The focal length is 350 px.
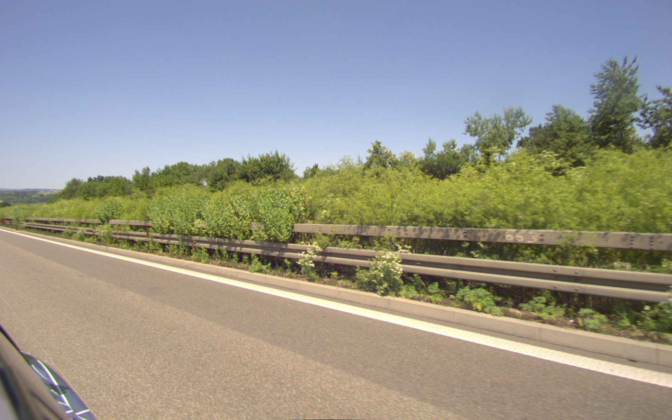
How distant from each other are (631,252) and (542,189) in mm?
1211

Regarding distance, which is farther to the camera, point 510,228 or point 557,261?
point 510,228

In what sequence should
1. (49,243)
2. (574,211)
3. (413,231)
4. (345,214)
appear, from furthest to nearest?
(49,243) → (345,214) → (413,231) → (574,211)

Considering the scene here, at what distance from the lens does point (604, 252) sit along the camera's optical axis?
4237 millimetres

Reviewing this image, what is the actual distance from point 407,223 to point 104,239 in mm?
13513

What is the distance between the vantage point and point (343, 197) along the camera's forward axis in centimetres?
737

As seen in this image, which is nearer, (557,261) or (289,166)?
(557,261)

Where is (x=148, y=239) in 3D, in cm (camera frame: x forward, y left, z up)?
(1206, 629, -105)

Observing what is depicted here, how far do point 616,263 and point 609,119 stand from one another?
26774 millimetres

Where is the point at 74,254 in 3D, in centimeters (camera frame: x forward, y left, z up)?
(1325, 975, -170)

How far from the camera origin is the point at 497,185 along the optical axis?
237 inches

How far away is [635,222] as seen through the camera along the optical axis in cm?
417

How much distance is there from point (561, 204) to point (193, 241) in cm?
879

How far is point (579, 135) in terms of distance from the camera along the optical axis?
85.7ft

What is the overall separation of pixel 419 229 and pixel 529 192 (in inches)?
65.5

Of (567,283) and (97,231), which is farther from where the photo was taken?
(97,231)

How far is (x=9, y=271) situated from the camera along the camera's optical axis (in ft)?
30.8

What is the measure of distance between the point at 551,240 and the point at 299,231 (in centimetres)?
469

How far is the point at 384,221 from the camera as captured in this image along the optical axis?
6359 mm

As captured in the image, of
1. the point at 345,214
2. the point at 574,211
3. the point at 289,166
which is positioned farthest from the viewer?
the point at 289,166

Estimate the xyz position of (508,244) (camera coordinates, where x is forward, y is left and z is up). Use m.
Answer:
(5.26, -2.68, -0.52)

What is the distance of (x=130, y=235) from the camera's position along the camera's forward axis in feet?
44.7

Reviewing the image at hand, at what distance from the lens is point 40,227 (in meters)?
25.7
